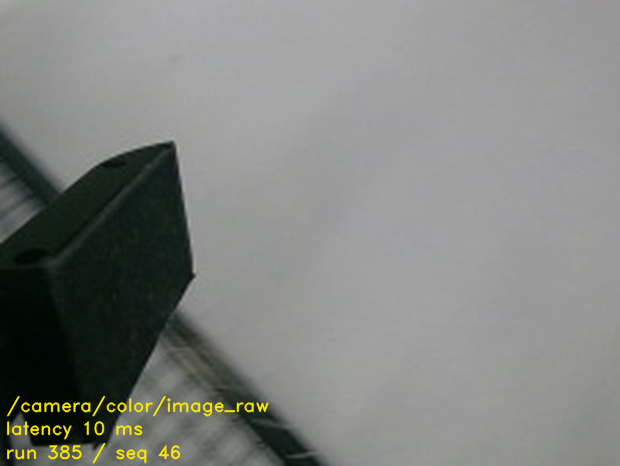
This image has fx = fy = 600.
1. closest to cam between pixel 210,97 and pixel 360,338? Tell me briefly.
Looks like pixel 360,338.
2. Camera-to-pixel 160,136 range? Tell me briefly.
30.2 centimetres from the camera.
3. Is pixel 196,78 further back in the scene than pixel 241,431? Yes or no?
Yes.
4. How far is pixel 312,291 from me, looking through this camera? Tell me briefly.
About 27.1 centimetres.
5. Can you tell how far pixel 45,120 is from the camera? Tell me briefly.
Estimated at 30.8 centimetres.
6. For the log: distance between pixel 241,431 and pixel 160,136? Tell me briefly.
Around 14.5 centimetres, point to point.
